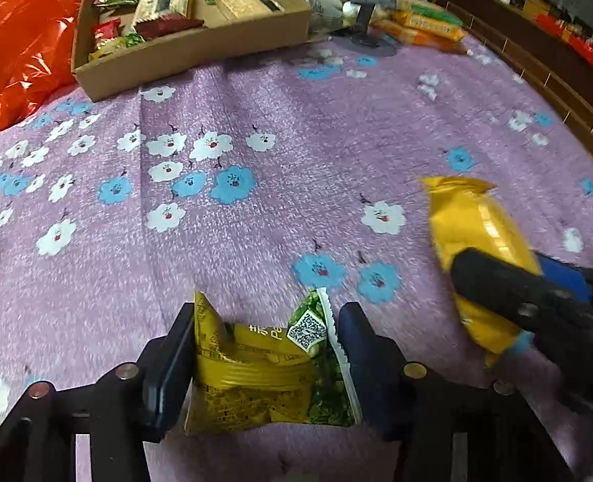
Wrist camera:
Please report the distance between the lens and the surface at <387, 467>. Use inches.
3.9 in
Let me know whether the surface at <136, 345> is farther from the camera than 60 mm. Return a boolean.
true
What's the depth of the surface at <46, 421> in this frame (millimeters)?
48 mm
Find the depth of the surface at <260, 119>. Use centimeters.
20.7 cm
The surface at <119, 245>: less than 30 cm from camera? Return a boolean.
true
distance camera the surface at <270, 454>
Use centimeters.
10.1 cm
